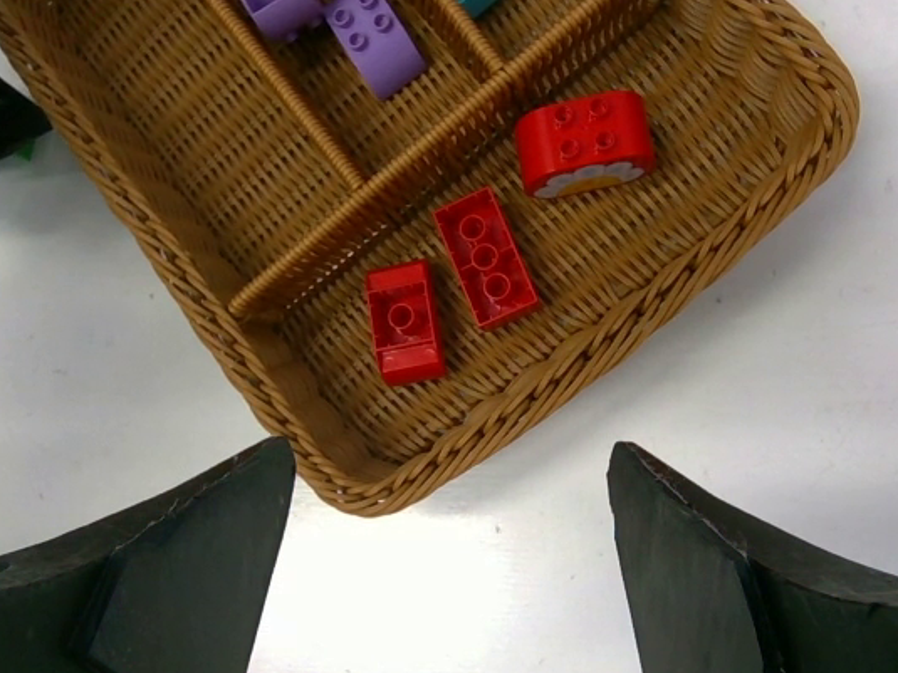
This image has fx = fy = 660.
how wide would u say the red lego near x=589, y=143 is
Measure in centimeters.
Roughly 6.1 centimeters

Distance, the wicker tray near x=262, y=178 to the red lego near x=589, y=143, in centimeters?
Roughly 18.6 centimeters

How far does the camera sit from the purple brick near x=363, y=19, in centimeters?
Roughly 34.0 centimeters

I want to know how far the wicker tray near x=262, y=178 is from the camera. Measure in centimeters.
Roughly 37.0 centimeters

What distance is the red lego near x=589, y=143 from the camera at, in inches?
Roughly 11.8 inches

